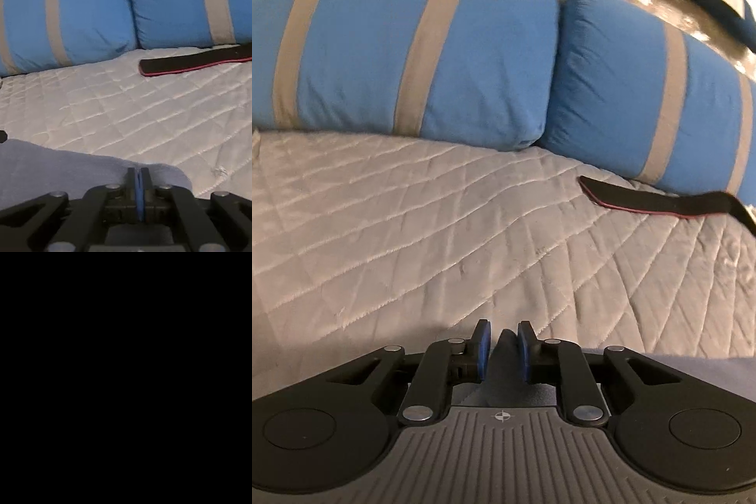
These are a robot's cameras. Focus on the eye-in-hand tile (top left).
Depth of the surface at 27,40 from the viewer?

Estimated at 63.0 centimetres.

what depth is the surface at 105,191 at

Around 10.0 centimetres.

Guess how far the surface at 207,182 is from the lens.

The surface at 207,182 sits about 20.8 centimetres away.

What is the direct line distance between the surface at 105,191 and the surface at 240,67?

approx 34.1 centimetres

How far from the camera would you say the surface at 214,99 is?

It's about 31.8 centimetres away.

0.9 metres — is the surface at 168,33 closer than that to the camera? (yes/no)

yes

